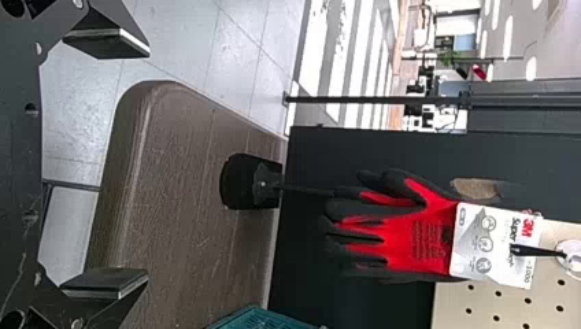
Quick one: depth of the point at column 454, row 77?
(A) 5.50 m
(B) 3.53 m
(C) 2.27 m
(D) 1.46 m
(A) 5.50 m
please estimate depth for the point at column 239, row 289
(A) 0.73 m
(B) 0.45 m
(B) 0.45 m
Please report how much more distance separates the camera from the point at column 218, row 81 than from the point at column 529, row 274.
(A) 1.21 m
(B) 3.97 m
(C) 2.19 m
(D) 7.18 m
(A) 1.21 m
Quick one: depth of the point at column 451, row 15?
(A) 8.30 m
(B) 3.57 m
(C) 2.34 m
(D) 5.44 m
(D) 5.44 m
depth from camera for the point at column 233, row 119
(A) 0.72 m
(B) 0.40 m
(C) 0.23 m
(D) 0.13 m
(B) 0.40 m
Calculate the distance from the point at column 454, row 77 to the point at column 530, row 70.
(A) 1.92 m
(B) 1.15 m
(C) 3.21 m
(B) 1.15 m
Camera-to-point at column 530, row 70 range?
(A) 4.63 m
(B) 9.92 m
(A) 4.63 m
